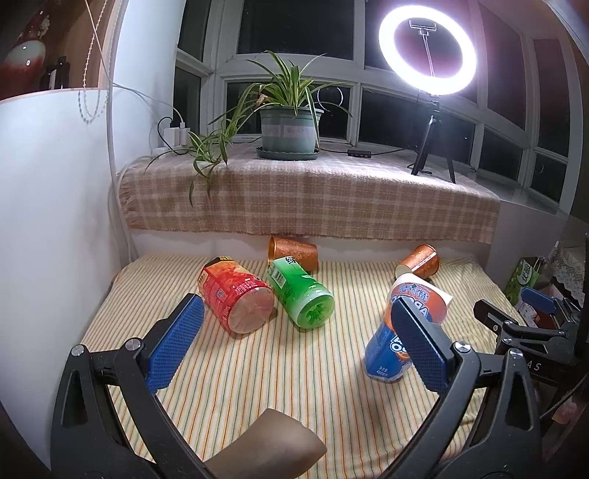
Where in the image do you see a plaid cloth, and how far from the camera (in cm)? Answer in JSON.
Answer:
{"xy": [309, 199], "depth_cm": 39.4}

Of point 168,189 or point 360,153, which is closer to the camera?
point 168,189

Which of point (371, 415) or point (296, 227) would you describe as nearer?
point (371, 415)

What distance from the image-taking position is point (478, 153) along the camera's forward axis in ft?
3.14

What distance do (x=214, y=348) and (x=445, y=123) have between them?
4.746 ft

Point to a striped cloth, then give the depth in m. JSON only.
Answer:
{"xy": [257, 368], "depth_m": 0.246}

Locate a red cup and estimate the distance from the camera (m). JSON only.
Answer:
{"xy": [235, 299], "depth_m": 0.263}

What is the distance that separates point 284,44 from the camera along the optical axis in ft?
2.69

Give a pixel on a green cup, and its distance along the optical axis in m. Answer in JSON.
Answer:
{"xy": [300, 294], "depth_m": 0.299}

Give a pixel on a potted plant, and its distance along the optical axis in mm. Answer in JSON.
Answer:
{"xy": [290, 129], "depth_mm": 433}

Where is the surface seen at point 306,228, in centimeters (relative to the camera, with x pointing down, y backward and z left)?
(-1.3, -41.3, -2.3)

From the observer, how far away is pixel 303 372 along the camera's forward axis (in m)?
0.24

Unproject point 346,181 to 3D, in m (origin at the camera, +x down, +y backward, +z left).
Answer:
(-0.097, -0.385, -0.093)

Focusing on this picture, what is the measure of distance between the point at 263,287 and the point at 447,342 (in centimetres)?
24.9

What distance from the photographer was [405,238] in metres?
0.43

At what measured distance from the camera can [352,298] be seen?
37.2cm

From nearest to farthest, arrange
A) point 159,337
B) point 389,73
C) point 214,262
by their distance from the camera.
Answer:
point 159,337 < point 214,262 < point 389,73

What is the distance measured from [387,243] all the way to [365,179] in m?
0.14

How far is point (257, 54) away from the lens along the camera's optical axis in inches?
32.75

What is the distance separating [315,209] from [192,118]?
0.89 m

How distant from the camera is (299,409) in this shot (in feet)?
0.65

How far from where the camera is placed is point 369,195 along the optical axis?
0.39 metres

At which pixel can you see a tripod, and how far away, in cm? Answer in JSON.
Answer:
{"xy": [434, 126], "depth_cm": 39.9}
